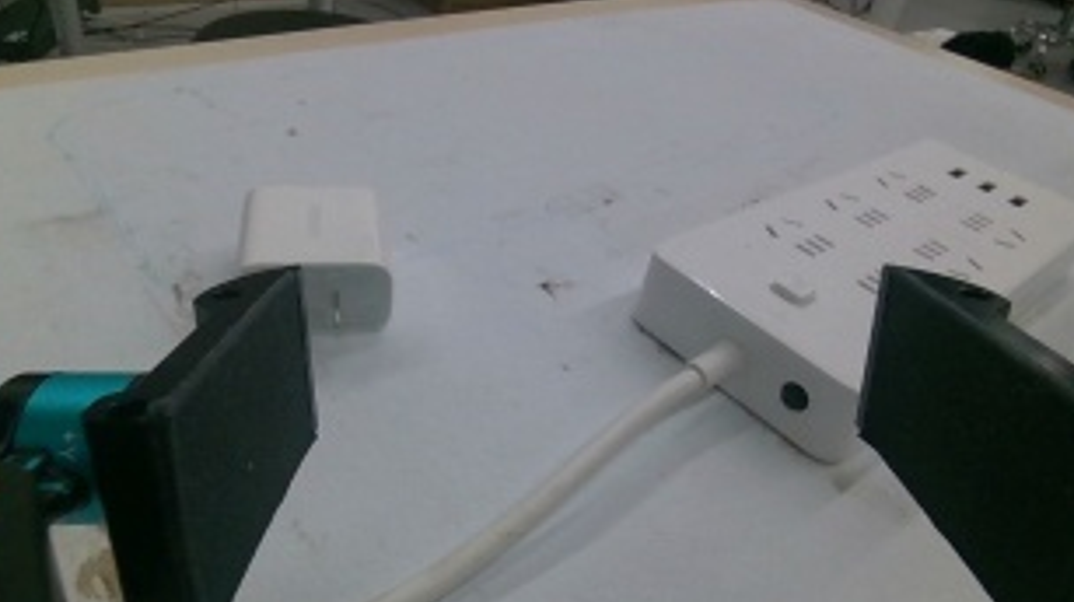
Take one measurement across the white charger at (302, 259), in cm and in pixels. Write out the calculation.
True size ≈ 4.2 cm
Endpoints: (239, 259), (383, 259)
Size in the image = 383 − 239 = 144 px
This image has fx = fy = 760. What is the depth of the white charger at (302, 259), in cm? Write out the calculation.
Distance from the camera = focal length × true size / size in the image = 760 × 4.2 / 144 = 22.2 cm
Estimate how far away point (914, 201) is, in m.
0.317
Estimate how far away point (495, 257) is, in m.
0.291
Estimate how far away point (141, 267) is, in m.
0.256
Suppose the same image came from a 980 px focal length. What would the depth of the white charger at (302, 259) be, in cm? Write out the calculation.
Distance from the camera = focal length × true size / size in the image = 980 × 4.2 / 144 = 28.6 cm
